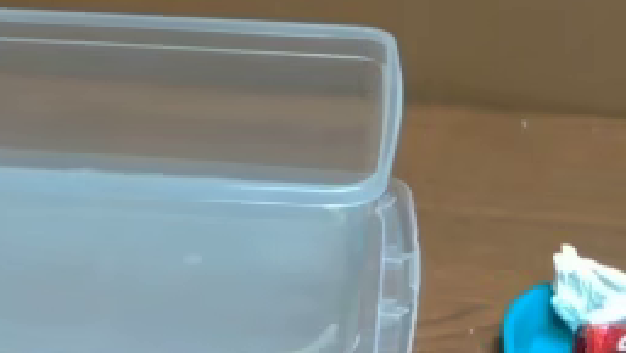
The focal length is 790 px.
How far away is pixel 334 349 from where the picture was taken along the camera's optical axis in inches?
13.85

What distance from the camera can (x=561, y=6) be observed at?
559mm

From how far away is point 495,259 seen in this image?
0.43m

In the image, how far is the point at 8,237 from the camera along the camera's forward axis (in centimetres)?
32.1

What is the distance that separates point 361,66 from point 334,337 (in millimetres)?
153

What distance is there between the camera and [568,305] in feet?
1.16

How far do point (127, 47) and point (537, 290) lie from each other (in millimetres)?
255

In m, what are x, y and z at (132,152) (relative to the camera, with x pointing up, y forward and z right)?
(0.014, 0.483, -0.109)

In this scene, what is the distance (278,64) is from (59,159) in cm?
15.3

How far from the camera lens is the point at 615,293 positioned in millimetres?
348

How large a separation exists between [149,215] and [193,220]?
0.67 inches

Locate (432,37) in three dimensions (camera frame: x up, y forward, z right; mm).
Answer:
(101, 585, 88)

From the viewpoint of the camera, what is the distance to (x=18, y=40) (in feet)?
1.48

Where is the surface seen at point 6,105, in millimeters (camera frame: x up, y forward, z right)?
(42, 477, -184)

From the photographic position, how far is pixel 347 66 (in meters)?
0.43

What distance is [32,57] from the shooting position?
45.7 cm
